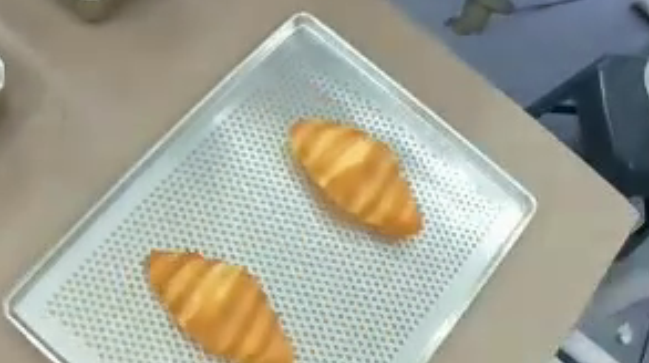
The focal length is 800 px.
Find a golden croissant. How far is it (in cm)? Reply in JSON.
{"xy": [215, 302], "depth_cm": 62.3}
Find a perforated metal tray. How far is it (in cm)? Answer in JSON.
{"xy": [364, 302], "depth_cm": 70.6}
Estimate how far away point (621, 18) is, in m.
2.128
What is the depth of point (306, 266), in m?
0.701
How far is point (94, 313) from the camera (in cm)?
63.7
